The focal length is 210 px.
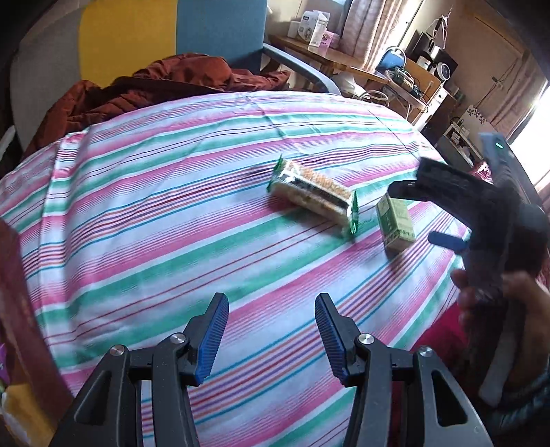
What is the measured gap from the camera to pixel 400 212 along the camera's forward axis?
9.02 inches

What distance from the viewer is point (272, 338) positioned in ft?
0.50

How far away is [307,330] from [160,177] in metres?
0.22

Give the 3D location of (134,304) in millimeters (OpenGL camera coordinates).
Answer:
(-115, -64, -137)

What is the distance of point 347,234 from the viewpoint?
0.751 ft

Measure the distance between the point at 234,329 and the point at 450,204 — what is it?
0.672 ft

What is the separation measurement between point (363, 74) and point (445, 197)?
1.01 metres

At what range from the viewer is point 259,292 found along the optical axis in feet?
0.56

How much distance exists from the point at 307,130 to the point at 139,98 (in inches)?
13.88

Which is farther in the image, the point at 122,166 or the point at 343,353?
the point at 122,166

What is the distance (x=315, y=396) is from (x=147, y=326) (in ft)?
0.49

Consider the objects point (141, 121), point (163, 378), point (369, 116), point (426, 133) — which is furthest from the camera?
point (426, 133)

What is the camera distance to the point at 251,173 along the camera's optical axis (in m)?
0.24

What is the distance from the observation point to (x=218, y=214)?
0.20 metres

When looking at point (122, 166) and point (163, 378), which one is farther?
point (122, 166)

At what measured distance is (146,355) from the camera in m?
0.06

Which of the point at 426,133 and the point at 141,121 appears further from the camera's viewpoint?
the point at 426,133

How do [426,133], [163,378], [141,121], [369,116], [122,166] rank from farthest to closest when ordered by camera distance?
[426,133], [369,116], [141,121], [122,166], [163,378]

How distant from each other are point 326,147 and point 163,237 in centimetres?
26.4

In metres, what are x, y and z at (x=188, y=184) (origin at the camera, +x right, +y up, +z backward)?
(-0.093, 0.043, -0.214)

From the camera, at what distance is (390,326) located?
0.18m

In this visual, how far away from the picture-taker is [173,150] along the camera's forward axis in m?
0.24

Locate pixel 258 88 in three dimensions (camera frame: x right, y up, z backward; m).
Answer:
(-0.036, 0.322, -0.430)
